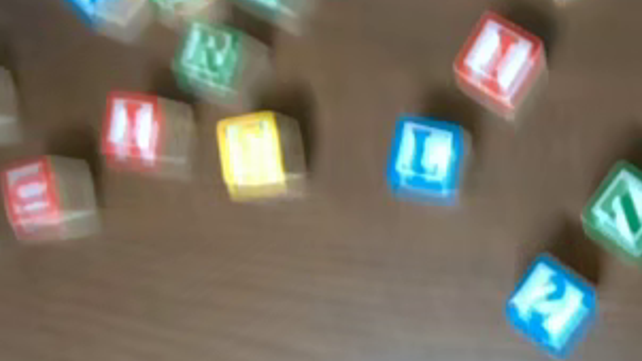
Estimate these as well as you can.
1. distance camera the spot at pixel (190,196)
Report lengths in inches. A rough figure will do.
15 inches
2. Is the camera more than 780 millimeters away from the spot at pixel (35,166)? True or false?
False
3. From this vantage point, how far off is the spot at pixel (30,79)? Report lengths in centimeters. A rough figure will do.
42 centimeters
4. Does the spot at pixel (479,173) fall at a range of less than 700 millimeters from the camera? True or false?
True
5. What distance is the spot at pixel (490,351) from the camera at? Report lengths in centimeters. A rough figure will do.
32 centimeters
